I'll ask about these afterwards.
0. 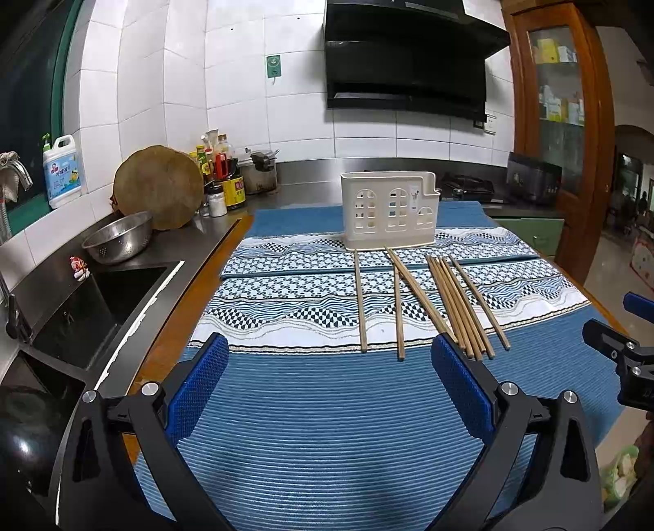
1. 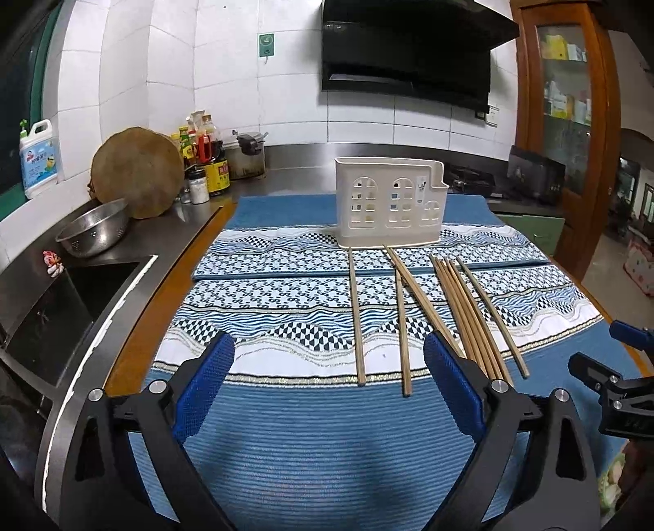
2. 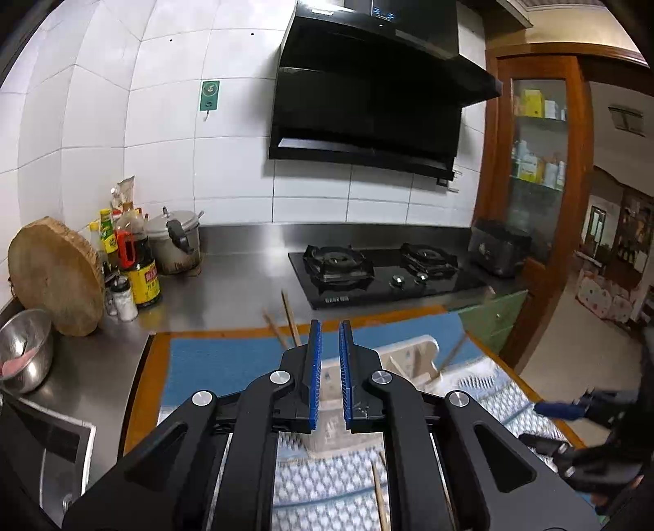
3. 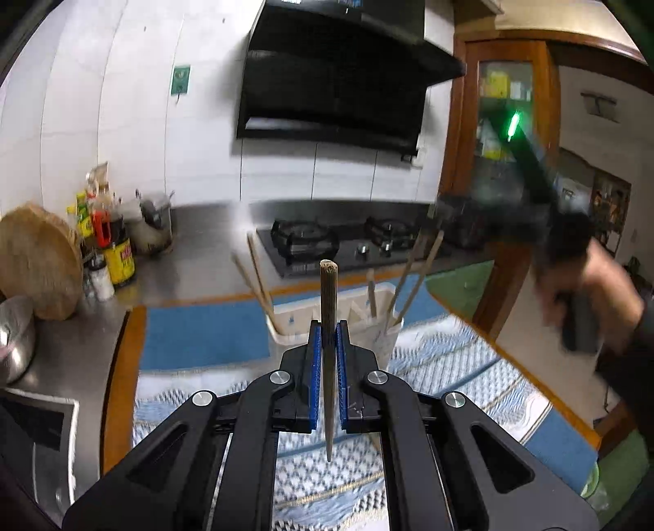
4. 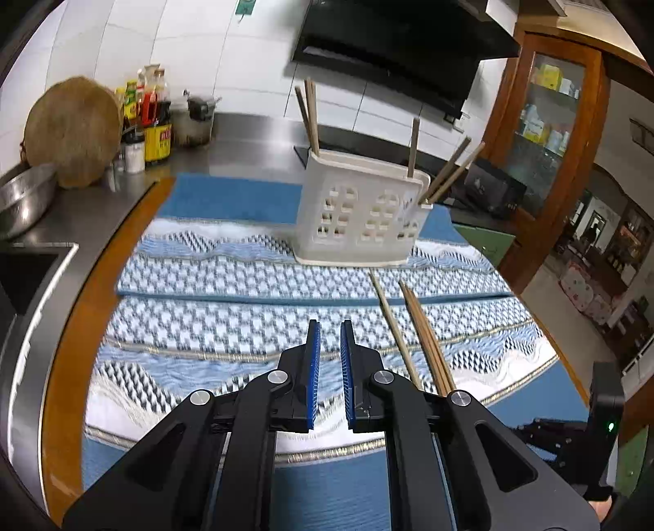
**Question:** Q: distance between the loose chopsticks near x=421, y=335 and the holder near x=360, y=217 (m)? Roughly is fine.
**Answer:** ~0.17 meters

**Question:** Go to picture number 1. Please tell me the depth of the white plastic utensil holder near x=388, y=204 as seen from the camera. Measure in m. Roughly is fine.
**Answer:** ~0.38 meters

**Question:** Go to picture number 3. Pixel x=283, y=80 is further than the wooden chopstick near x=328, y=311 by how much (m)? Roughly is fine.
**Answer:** ~0.66 meters

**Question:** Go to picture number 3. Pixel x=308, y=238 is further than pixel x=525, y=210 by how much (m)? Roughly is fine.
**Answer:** ~0.76 meters

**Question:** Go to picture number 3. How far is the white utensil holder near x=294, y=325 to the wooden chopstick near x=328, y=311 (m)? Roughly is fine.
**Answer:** ~0.23 meters

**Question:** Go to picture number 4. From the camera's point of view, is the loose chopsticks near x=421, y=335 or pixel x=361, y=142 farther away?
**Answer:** pixel x=361, y=142

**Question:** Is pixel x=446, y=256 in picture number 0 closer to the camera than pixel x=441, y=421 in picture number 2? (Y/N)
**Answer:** N

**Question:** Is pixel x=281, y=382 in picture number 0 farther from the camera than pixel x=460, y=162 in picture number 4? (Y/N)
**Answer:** N

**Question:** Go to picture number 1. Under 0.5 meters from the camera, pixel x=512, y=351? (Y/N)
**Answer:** Y

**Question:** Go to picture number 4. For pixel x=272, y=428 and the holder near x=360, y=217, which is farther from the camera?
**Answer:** the holder near x=360, y=217

